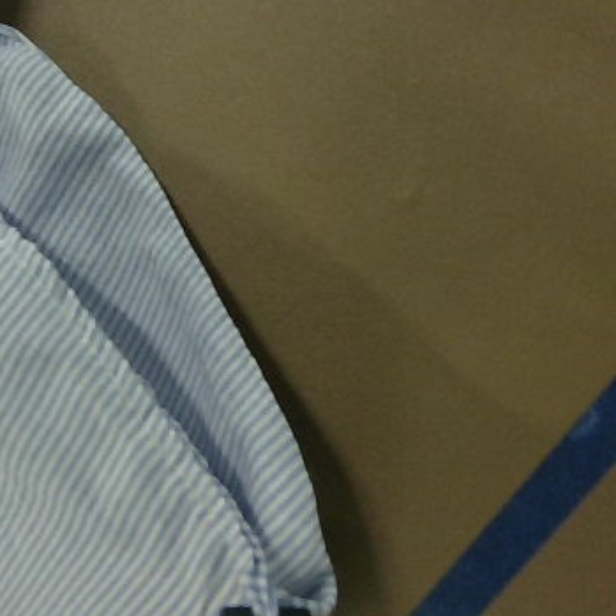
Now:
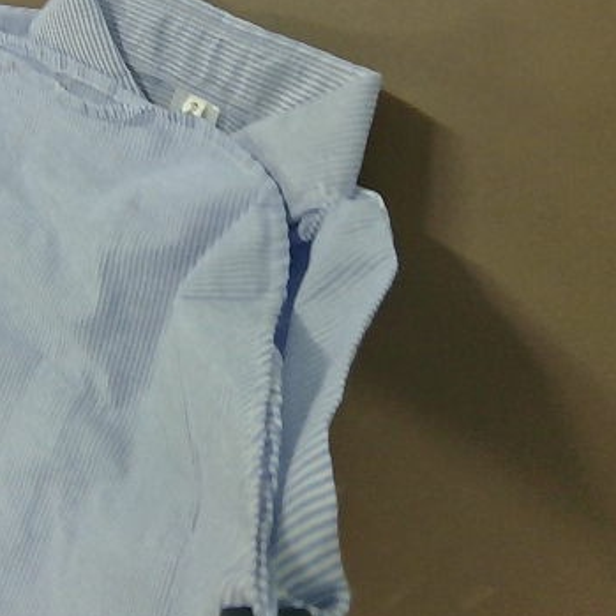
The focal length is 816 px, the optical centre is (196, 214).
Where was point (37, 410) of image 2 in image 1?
out of view
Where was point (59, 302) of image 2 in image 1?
out of view
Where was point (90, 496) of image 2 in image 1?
out of view
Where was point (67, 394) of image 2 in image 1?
out of view
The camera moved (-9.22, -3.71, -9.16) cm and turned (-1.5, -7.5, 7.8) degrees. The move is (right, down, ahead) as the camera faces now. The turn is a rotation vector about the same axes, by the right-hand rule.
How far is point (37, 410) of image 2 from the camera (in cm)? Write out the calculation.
Match in image 1: out of view, so can't triangulate
Estimated depth ≈ 34.1 cm
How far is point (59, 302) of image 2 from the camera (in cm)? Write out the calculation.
Match in image 1: out of view, so can't triangulate
Estimated depth ≈ 33.6 cm
